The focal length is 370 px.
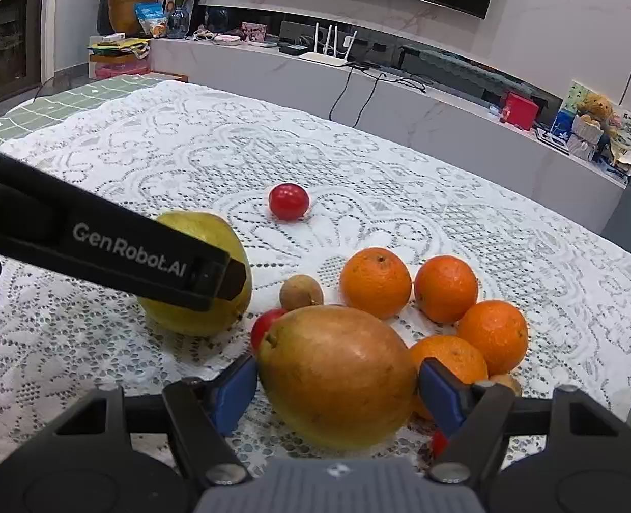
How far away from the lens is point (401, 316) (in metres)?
0.246

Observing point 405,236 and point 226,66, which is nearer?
point 405,236

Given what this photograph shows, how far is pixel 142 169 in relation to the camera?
0.346 m

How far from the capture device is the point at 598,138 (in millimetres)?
1230

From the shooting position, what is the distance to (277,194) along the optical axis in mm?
301

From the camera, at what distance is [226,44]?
165.4 centimetres

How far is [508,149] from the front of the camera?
4.372 ft

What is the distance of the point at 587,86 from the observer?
1.238m

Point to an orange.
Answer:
(450, 363)

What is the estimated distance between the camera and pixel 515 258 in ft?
1.092

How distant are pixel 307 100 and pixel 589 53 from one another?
1297 millimetres

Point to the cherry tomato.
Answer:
[264, 325]

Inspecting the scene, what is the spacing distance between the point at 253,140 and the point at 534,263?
1.110 feet

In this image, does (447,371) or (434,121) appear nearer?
(447,371)

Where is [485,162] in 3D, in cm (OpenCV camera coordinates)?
(67.9, -38.7, 140.4)

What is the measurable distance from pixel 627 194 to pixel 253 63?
168.3cm

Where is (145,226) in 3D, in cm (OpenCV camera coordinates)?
(-4.2, -0.8, 8.8)

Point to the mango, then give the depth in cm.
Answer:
(340,373), 13.5 cm

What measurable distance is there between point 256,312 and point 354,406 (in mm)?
110

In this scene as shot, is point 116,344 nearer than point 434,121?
Yes
